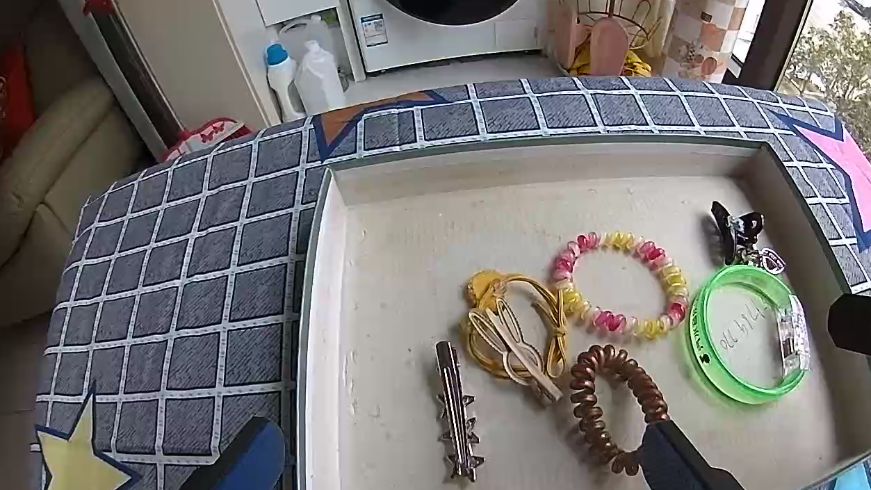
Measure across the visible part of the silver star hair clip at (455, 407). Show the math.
Actual size ≈ 6.4 cm
Edge pixels: (444, 341), (468, 482)
Apparent size = √((468 − 444)² + (482 − 341)²) = 143 px
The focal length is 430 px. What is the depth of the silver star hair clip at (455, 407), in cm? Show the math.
Distance = focal length × actual size ÷ apparent size = 430 × 6.4 ÷ 143 = 19.2 cm
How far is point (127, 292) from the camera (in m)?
0.24
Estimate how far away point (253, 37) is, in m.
0.91
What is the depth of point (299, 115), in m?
1.11
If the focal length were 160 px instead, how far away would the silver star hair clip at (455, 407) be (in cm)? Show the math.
Distance = focal length × actual size ÷ apparent size = 160 × 6.4 ÷ 143 = 7.2 cm
